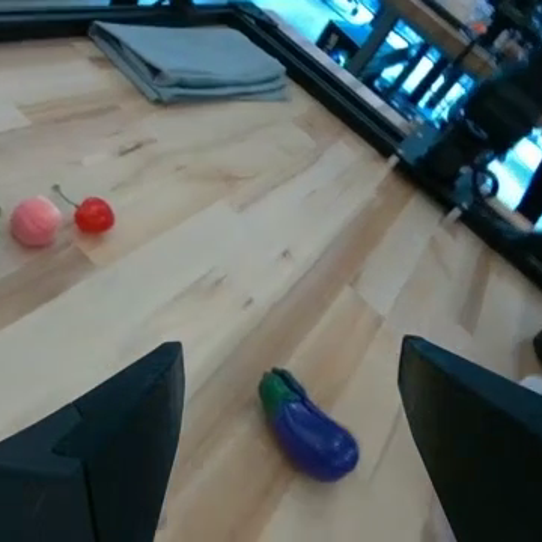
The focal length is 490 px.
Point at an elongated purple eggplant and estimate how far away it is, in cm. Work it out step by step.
Location: (321, 449)
Edge pixels: (259, 384), (346, 473)
Size in the image = sqrt((346 - 259)^2 + (473 - 384)^2) = 124 px
Physical size ≈ 7.1 cm
Distance from the camera = focal length * physical size / size in the image = 490 * 7.1 / 124 = 28.1 cm
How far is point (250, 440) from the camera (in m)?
0.290
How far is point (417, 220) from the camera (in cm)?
59.2
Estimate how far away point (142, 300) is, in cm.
31.7
